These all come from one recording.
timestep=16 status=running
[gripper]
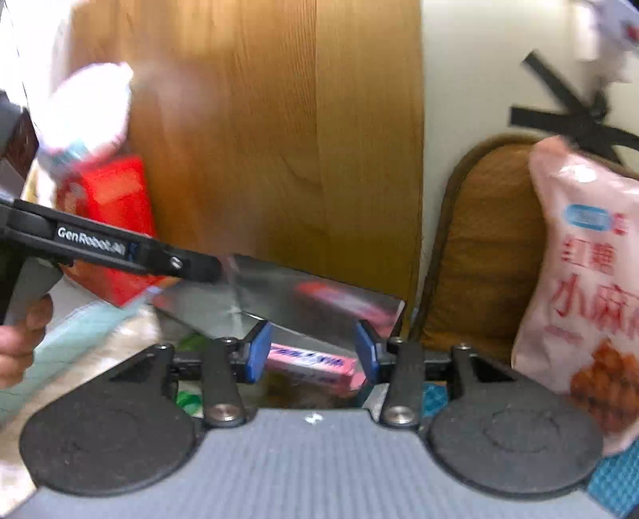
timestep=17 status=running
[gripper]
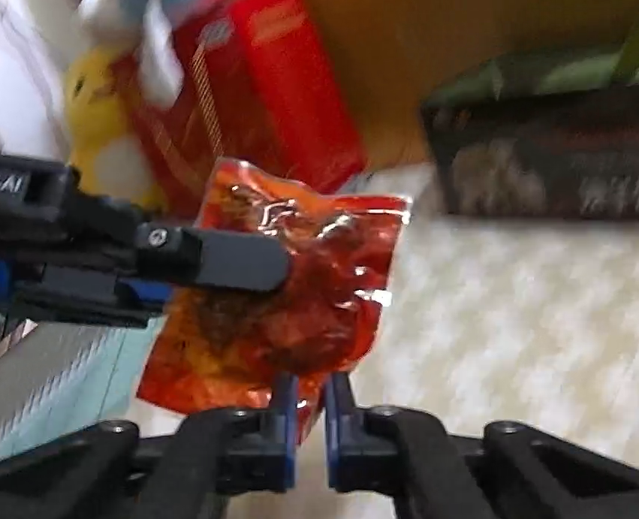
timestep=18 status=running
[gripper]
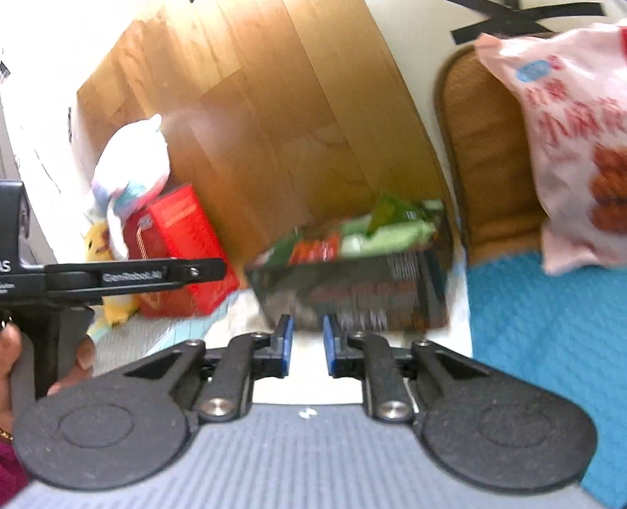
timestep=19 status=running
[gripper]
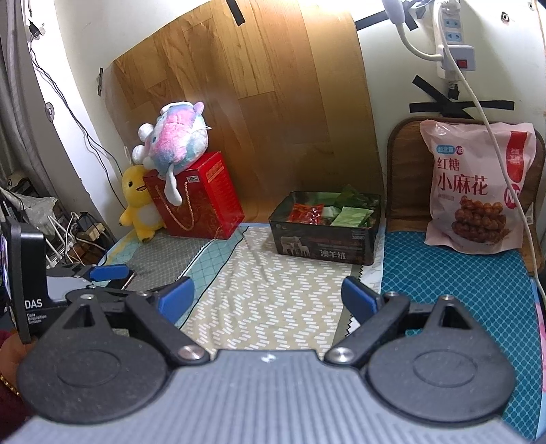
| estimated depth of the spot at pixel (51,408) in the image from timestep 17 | 12 inches |
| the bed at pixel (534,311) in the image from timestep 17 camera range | 9 inches |
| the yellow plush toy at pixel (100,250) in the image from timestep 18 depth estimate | 18 inches |
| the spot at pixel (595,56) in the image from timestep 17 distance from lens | 14 inches |
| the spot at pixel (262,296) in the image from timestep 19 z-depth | 17 inches |
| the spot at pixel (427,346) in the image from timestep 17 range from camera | 10 inches |
